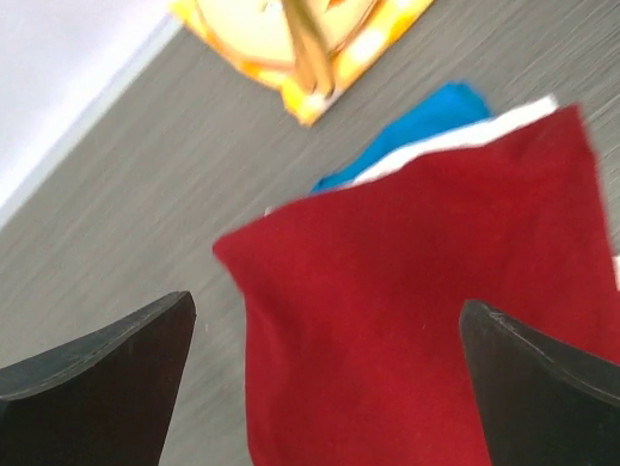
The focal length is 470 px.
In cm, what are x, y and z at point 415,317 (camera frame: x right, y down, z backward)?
(6.2, 5.0, -27.2)

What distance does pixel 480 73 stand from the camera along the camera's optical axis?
351 millimetres

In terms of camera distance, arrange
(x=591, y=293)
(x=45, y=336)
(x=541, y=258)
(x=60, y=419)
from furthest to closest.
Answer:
(x=45, y=336) > (x=541, y=258) > (x=591, y=293) > (x=60, y=419)

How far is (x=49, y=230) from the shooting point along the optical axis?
549mm

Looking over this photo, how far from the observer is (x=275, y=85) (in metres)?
0.400

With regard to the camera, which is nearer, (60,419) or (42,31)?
(60,419)

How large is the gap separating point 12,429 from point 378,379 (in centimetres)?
23.7

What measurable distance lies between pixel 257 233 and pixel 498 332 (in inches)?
8.76

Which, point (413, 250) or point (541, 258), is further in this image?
point (413, 250)

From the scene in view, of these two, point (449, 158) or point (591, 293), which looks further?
point (449, 158)

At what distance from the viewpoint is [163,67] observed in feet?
1.613

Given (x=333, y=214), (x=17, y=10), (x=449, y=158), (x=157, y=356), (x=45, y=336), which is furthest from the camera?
(x=45, y=336)

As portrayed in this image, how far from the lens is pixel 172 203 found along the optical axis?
1.548 feet

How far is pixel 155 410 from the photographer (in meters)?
0.120

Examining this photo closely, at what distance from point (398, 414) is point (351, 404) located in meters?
0.030

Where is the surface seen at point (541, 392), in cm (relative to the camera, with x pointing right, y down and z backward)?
(4.6, 3.1, -8.9)

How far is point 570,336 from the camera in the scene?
22.4 cm

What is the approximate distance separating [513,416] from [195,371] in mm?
385

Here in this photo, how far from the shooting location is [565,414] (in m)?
0.079

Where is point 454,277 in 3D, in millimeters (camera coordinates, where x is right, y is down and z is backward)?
(83, 26, -263)

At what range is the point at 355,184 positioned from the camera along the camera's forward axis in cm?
29.6

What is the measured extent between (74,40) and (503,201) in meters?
0.440

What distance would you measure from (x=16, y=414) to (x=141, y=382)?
44 mm
